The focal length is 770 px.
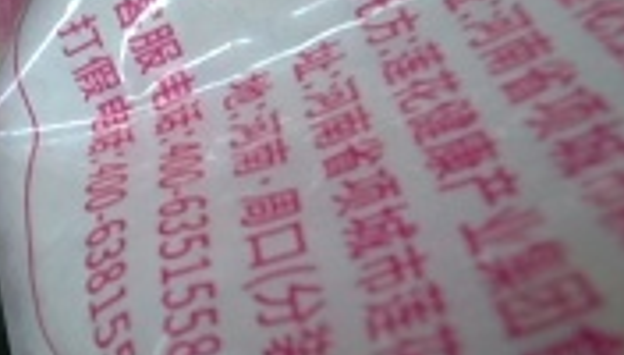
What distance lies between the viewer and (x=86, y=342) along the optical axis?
7.0cm

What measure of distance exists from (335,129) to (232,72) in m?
0.016

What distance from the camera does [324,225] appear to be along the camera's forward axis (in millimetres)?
71

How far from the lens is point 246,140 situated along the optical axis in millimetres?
81

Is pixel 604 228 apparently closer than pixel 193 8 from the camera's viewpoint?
Yes

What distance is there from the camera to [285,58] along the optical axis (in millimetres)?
87

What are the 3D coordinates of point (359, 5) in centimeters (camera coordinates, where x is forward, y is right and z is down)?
(8.7, 0.4, -1.8)

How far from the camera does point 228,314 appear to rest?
2.62 inches

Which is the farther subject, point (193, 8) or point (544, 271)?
point (193, 8)

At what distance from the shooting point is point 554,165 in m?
0.070

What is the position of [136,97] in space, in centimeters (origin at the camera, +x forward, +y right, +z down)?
(8.8, -2.0, -0.9)

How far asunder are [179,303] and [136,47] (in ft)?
0.113

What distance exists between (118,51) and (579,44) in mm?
48

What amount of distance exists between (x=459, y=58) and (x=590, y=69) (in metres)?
0.011

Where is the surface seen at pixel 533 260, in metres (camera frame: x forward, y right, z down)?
(0.064, 0.016, 0.007)

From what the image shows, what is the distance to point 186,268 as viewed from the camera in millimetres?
71

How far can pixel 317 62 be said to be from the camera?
85 mm

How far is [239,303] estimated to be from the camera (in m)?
0.067

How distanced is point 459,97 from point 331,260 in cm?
2.0
